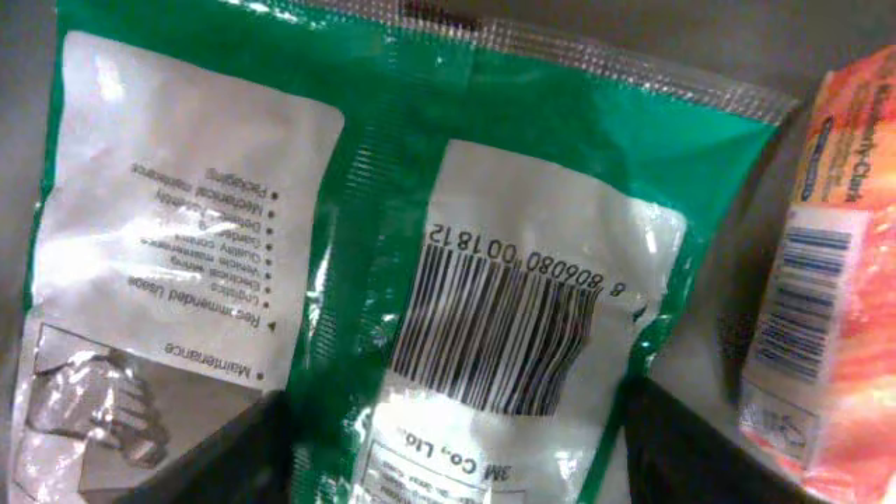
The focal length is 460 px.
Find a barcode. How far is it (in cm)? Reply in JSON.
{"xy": [496, 328], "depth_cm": 8.3}
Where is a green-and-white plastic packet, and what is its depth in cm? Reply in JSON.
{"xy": [396, 189], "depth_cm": 8.2}
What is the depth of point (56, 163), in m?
0.091
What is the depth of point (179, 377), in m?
0.097
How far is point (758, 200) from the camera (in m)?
0.082
